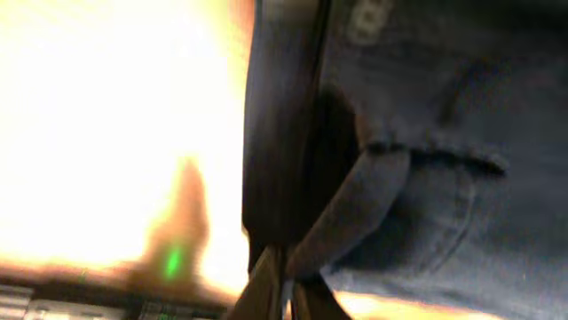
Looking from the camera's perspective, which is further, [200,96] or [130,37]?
[200,96]

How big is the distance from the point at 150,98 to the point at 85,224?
11.8cm

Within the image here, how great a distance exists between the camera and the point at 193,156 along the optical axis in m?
0.197

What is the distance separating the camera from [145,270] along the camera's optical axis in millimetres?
250

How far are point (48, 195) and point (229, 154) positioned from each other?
5.02 inches

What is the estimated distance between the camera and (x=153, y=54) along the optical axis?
15.8 cm

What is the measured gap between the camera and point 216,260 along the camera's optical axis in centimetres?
25.7

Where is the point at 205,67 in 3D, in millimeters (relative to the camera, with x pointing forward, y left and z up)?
(166, 47, 54)

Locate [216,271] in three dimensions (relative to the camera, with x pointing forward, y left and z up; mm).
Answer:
(265, 65, -102)

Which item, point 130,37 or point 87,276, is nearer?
point 130,37

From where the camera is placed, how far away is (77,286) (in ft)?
0.804

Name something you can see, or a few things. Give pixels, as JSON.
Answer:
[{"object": "button", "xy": [364, 22]}]

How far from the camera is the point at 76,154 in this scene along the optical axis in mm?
183

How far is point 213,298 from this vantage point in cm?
28.6

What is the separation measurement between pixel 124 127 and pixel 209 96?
5.7 cm

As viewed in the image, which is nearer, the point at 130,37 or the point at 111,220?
the point at 130,37

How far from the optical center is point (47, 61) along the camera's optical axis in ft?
0.500

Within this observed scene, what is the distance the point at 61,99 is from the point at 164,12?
79mm
